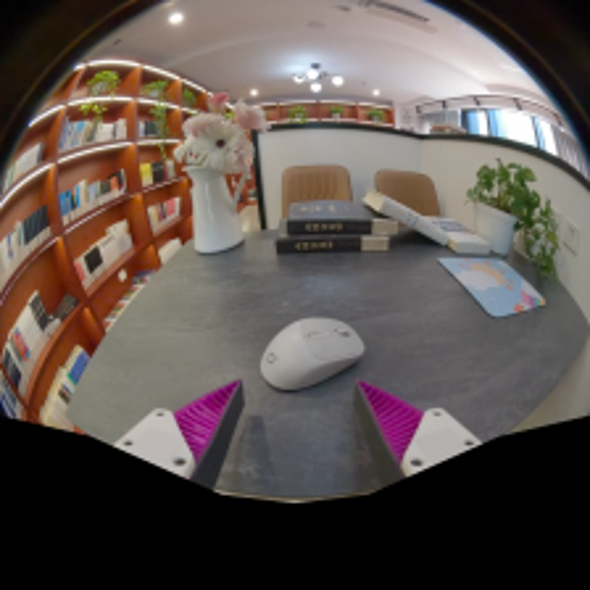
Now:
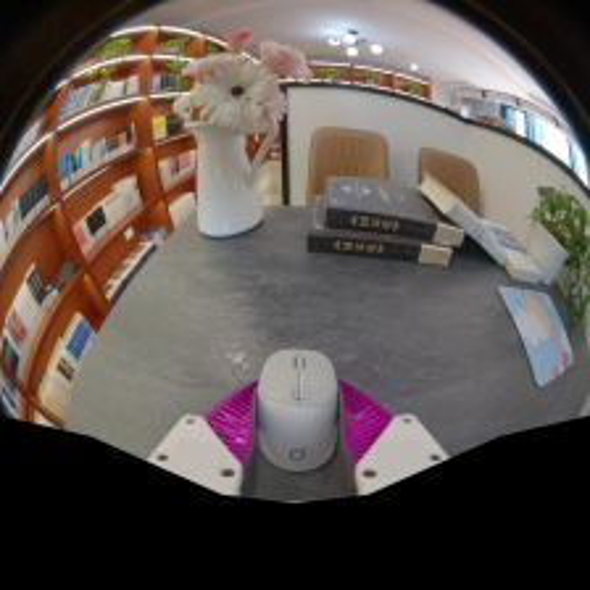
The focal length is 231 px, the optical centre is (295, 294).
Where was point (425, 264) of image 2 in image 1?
[368, 251]
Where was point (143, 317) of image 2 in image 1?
[158, 302]
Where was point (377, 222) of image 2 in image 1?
[325, 226]
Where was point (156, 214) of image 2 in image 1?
[147, 257]
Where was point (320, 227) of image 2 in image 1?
[284, 235]
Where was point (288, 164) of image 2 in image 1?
[264, 204]
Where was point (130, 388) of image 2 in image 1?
[147, 343]
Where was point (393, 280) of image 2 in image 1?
[341, 263]
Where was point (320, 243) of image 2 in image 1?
[285, 246]
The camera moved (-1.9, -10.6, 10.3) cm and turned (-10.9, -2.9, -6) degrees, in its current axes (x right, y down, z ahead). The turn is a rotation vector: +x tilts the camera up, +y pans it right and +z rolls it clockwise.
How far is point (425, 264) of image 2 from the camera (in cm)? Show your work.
Match in image 1: (368, 251)
Lens distortion: too large to triangulate
Depth by eye ~ 32.1 cm
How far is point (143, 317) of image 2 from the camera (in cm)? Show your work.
Match in image 1: (158, 302)
Lens distortion: too large to triangulate
Depth by eye ~ 25.3 cm
